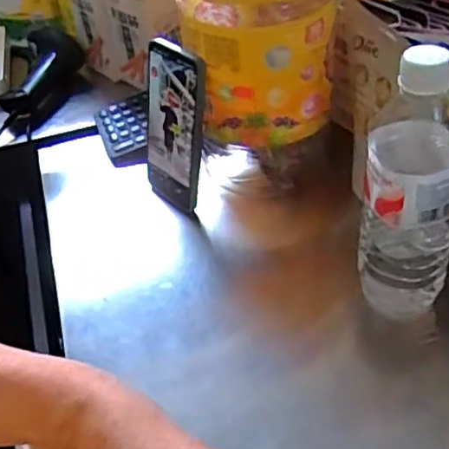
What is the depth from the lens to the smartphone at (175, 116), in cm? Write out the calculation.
Edge pixels: (175, 43), (175, 208)
Real size across the line of sight ≈ 15.7 cm
Apparent size = 208 − 43 = 165 px
Focal length ≈ 630 px
Depth = focal length × real size / apparent size = 630 × 15.7 / 165 = 59.9 cm
